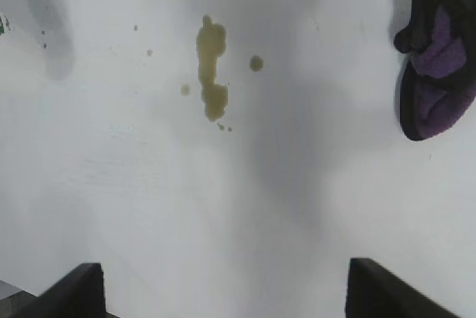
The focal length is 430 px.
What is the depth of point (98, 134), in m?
0.456
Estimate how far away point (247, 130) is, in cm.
35.4
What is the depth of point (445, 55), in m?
0.222
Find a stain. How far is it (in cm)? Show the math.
Pixel: (210, 40)
Opposite edges: (210, 18), (213, 120)
Size in pixels = sqrt((213 - 210)**2 + (120 - 18)**2) = 102 px
Real size ~ 8.3 cm
Depth = focal length * real size / size in pixels = 430 * 8.3 / 102 = 35.0 cm
